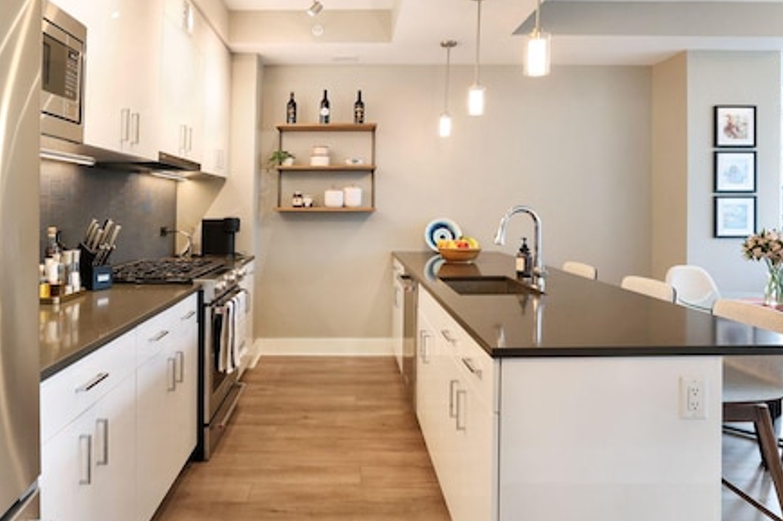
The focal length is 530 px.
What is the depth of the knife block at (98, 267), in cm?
245.5
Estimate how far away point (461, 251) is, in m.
3.83
